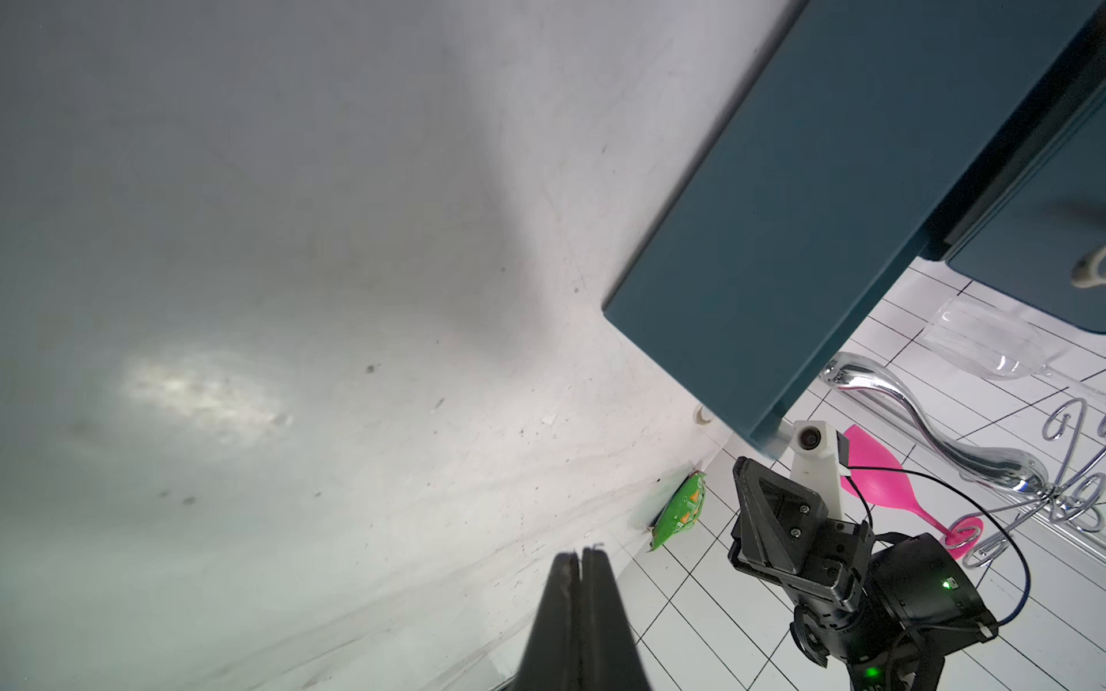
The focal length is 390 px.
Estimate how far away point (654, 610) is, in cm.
75.4
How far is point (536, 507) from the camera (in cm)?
20.9
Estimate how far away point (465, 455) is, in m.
0.129
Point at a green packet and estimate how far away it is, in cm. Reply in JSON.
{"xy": [677, 516], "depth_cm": 61.3}
